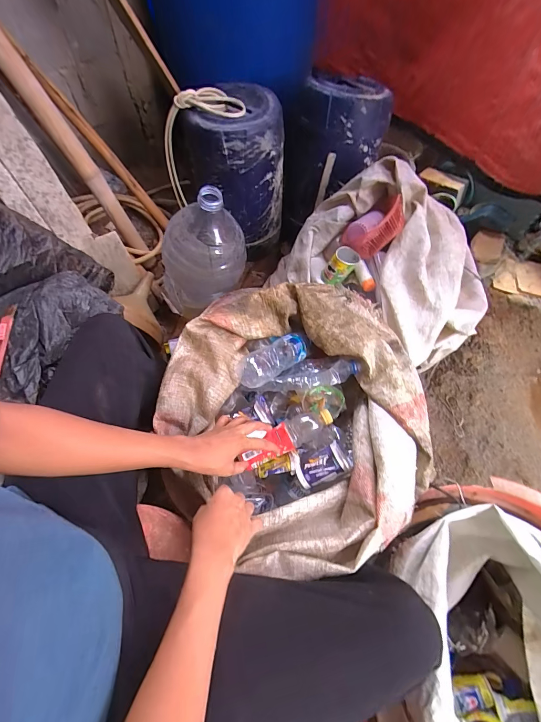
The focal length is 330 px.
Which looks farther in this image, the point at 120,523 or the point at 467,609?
the point at 467,609

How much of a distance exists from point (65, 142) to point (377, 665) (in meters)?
1.31

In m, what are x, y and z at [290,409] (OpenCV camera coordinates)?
(0.043, 0.107, 0.729)

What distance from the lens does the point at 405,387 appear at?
64.9cm

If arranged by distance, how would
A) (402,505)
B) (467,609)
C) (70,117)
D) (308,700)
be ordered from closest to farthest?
(308,700)
(402,505)
(467,609)
(70,117)

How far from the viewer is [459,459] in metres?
0.96

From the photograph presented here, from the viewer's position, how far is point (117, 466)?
0.44m

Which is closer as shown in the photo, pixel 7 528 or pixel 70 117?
pixel 7 528

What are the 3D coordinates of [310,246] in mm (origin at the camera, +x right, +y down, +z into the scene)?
(124, -358, 1037)

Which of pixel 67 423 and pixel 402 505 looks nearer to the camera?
pixel 67 423

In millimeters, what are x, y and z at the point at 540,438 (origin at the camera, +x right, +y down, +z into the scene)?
(835, 240, 1029)

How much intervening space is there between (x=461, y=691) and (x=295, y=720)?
17.05 inches

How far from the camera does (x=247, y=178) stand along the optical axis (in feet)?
3.49

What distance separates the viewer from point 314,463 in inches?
23.95

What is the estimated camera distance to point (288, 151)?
1.08 m

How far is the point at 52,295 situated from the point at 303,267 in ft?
2.22

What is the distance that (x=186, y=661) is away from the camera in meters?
0.32

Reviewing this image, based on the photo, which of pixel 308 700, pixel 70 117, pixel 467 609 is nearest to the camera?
pixel 308 700

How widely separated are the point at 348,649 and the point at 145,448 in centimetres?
34.8

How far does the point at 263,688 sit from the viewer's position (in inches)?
14.75

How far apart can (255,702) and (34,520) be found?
1.035ft

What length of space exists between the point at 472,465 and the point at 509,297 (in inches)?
28.40

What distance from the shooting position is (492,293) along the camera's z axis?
127.0 cm
